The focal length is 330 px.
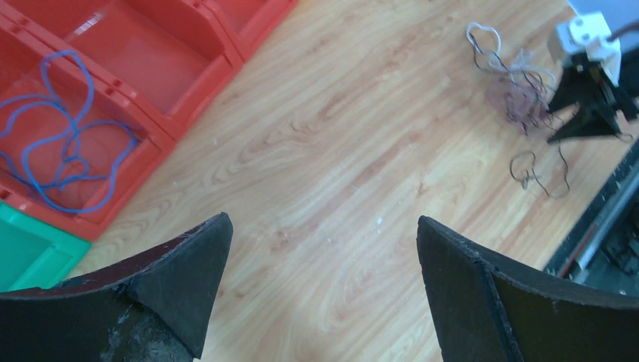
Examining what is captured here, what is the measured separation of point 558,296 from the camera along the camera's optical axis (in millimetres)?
65

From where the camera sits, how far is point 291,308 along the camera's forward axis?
14.18 inches

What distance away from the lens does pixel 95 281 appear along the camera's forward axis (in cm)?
7.4

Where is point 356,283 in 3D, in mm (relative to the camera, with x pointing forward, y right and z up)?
(386, 37, -118)

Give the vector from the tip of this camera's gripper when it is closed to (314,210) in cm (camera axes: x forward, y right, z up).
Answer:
(24.2, -1.1, -1.4)

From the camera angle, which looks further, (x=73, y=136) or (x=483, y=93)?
(x=483, y=93)

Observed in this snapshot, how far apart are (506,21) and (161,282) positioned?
66.2 centimetres

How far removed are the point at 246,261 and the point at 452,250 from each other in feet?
0.948

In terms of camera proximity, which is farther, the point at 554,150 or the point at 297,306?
the point at 554,150

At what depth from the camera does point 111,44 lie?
36.6 centimetres

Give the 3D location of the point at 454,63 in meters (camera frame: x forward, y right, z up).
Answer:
(0.501, 0.199, 0.186)

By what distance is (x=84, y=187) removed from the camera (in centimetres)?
32.7

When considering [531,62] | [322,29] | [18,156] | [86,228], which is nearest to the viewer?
[86,228]

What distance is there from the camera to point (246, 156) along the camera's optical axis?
38.3 centimetres

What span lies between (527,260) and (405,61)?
1.096 ft

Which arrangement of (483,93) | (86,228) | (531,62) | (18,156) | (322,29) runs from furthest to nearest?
(531,62)
(483,93)
(322,29)
(18,156)
(86,228)

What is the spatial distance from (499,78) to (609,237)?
0.300 m

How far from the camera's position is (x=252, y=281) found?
0.355 meters

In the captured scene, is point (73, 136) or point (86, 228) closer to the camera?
point (86, 228)

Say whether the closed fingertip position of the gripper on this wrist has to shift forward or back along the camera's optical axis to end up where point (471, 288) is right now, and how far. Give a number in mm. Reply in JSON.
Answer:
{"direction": "back", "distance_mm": 56}

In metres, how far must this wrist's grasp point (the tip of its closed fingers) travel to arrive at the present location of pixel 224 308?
0.247

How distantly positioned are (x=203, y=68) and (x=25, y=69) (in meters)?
0.173

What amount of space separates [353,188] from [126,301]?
35.0cm

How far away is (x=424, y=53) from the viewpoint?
1.604 ft

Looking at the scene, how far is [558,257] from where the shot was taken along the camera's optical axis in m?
0.476

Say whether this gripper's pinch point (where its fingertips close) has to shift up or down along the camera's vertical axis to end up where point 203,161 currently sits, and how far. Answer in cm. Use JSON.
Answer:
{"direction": "up", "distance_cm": 4.3}

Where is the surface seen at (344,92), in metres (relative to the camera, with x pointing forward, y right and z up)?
(0.438, 0.026, 0.123)
